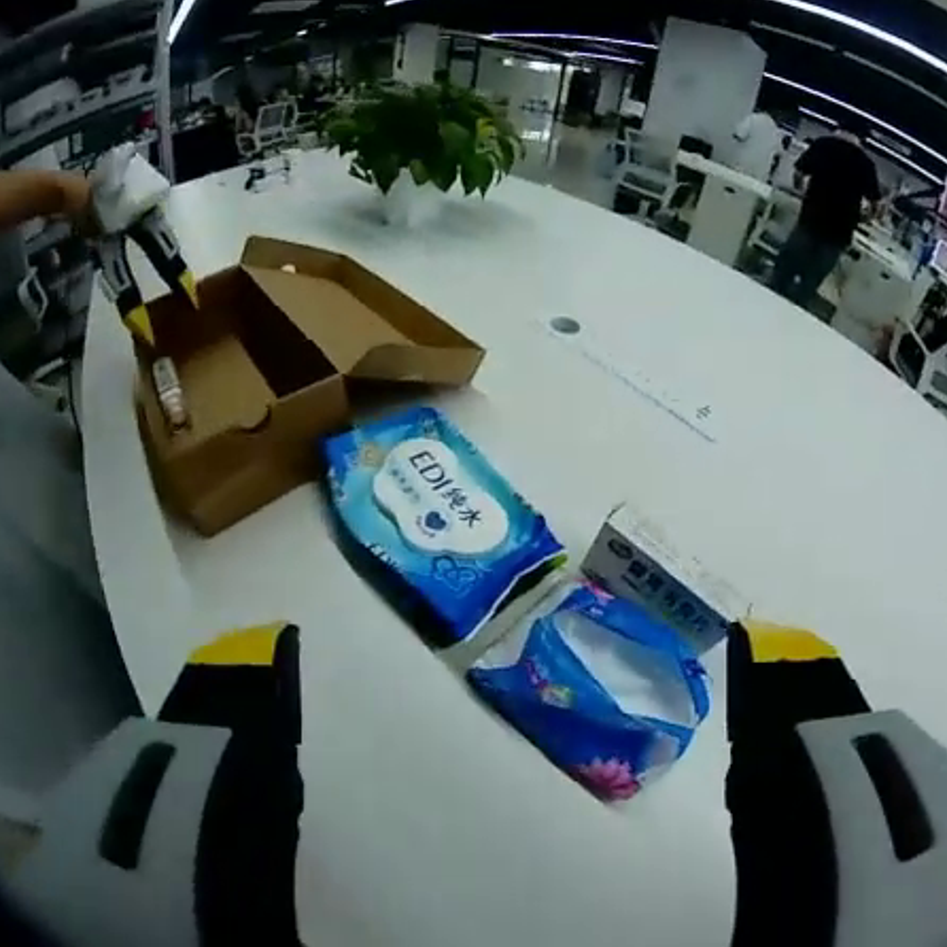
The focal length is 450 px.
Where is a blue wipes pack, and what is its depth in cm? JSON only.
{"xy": [436, 525], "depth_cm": 29.7}
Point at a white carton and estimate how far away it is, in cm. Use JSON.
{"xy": [633, 563], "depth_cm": 28.4}
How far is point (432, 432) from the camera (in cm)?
36.5
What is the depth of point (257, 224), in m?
0.793
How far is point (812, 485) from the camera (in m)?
0.424
